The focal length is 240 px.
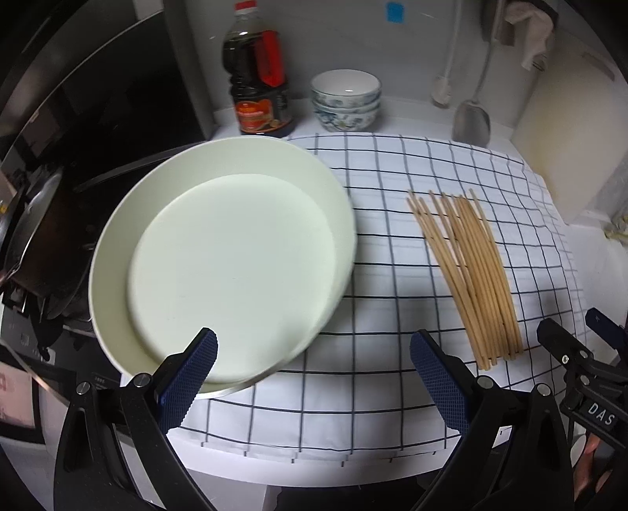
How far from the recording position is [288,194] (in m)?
0.28

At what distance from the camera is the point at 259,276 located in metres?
0.24

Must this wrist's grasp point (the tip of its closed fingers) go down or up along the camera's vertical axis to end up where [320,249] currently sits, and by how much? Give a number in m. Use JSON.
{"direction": "up", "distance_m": 0.049}

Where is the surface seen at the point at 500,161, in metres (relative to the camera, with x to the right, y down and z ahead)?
(0.357, -0.194, 0.327)

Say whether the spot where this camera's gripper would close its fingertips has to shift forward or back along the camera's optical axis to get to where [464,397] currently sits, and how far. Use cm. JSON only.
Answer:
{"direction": "back", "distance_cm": 7.2}

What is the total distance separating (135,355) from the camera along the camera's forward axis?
0.17 metres

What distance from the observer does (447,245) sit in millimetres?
268

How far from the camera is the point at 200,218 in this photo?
0.893ft

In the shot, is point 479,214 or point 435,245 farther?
point 479,214

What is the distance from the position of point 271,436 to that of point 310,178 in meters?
0.27

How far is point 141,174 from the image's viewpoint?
379 mm

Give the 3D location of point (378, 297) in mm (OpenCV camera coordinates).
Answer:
(67, 36, 244)

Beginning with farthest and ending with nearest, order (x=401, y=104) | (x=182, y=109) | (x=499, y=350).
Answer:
(x=401, y=104) > (x=182, y=109) > (x=499, y=350)

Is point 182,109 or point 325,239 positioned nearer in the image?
point 325,239

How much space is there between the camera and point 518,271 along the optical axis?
0.25 metres

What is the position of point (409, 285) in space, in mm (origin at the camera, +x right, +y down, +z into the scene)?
(105, 24, 250)

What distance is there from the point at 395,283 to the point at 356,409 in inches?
5.39

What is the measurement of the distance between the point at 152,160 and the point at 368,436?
58.6 centimetres

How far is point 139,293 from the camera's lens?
0.23 m

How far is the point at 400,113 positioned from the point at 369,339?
0.45 meters

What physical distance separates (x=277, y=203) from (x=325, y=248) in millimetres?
85

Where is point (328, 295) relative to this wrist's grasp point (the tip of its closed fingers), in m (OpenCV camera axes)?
(0.014, -0.005, 0.093)

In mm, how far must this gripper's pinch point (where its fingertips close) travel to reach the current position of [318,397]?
111

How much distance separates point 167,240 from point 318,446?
11.18 inches

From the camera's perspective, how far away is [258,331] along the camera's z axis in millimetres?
211

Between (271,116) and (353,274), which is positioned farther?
(271,116)

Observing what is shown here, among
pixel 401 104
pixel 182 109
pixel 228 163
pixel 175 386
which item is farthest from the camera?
pixel 401 104
